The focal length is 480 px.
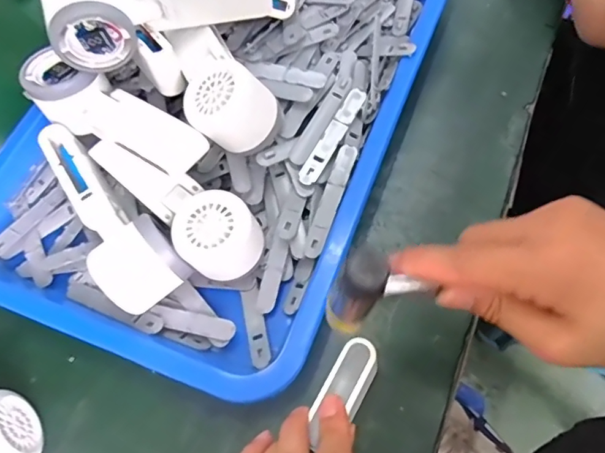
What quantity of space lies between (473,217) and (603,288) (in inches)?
6.80

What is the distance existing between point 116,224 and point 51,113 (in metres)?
0.12

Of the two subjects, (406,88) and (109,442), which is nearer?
(109,442)

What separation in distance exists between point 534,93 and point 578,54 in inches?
3.14

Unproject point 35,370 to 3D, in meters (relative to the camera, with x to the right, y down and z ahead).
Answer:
(-0.208, 0.112, 0.393)

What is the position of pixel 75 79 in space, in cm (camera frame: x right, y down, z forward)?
(-17.9, -11.6, 39.5)

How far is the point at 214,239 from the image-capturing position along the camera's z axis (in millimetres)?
342

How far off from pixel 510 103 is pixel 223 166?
261mm

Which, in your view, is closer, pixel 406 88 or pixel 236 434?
pixel 236 434

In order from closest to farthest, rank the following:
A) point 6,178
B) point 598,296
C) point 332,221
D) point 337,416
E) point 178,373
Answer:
point 598,296 → point 337,416 → point 178,373 → point 332,221 → point 6,178

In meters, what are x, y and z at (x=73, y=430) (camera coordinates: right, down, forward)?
(-0.167, 0.150, 0.366)

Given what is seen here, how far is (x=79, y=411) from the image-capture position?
1.219ft

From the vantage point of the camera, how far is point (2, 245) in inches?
16.41

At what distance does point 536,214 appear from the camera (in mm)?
244

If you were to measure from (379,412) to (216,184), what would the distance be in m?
0.22

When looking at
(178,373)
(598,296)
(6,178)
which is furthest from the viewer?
(6,178)

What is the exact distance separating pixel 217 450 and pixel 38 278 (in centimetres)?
20.8

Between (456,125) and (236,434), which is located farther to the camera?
(456,125)

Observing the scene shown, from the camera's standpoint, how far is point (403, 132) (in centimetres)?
43.2

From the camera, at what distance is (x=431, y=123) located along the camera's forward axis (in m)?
0.43

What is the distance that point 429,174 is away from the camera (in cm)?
40.7

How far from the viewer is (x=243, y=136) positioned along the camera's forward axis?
371 millimetres

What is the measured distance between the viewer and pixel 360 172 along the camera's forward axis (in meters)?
0.38
